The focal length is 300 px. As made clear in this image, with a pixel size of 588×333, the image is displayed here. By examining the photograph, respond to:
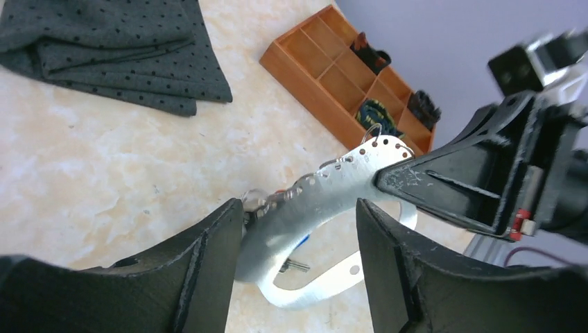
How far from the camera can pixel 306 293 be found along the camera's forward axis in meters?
0.208

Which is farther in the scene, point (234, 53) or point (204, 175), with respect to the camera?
point (234, 53)

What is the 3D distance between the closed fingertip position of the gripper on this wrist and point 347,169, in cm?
6.6

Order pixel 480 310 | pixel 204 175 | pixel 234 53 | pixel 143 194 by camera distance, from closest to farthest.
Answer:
pixel 480 310
pixel 143 194
pixel 204 175
pixel 234 53

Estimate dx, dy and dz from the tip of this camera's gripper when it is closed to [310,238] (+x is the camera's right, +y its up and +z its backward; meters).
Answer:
(0.015, -0.075, -0.242)

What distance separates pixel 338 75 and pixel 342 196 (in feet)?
1.260

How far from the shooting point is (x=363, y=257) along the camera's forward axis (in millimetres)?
122

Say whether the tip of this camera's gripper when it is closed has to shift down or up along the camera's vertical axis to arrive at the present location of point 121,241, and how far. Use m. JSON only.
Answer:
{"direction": "down", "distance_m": 0.048}

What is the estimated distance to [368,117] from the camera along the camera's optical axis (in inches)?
18.97

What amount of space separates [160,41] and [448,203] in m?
0.347

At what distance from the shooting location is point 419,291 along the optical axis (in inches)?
2.60

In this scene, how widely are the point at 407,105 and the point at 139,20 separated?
502mm

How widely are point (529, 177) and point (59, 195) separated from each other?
36.2 centimetres

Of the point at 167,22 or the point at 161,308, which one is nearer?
the point at 161,308

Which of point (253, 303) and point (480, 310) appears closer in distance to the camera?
point (480, 310)

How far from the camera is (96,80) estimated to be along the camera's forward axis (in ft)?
0.987

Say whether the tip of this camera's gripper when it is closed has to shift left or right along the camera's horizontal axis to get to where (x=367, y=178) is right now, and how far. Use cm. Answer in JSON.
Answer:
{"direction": "right", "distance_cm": 4.8}

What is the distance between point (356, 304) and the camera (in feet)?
1.264

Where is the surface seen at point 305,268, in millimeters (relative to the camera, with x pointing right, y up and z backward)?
(8, -125, -366)

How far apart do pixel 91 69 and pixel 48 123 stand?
0.067 meters

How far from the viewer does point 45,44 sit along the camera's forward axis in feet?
0.916

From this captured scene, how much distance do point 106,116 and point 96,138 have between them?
0.029 m

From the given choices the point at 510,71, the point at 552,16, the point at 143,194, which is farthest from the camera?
the point at 552,16

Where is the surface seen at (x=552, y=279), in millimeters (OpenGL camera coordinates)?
(31, -14, -36)

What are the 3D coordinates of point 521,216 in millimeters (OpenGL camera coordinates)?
(140, -32, -186)

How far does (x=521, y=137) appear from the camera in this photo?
197 mm

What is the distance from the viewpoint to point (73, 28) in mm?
283
